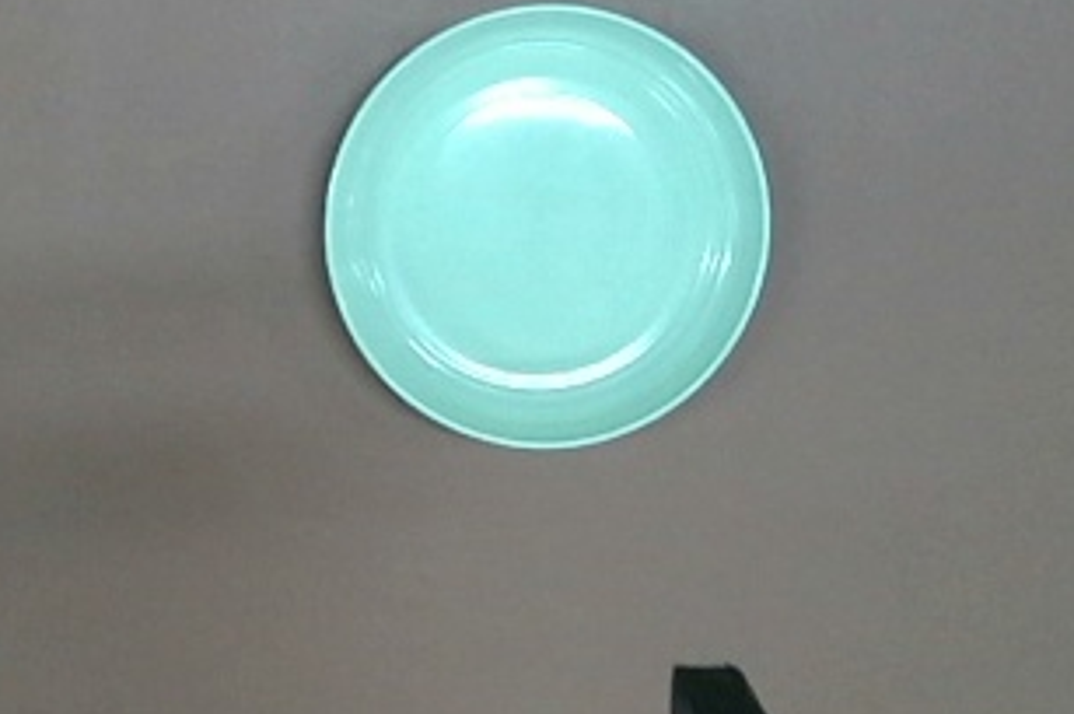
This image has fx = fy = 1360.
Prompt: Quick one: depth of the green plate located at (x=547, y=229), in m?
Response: 0.616 m

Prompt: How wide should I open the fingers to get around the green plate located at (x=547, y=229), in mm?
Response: 199 mm

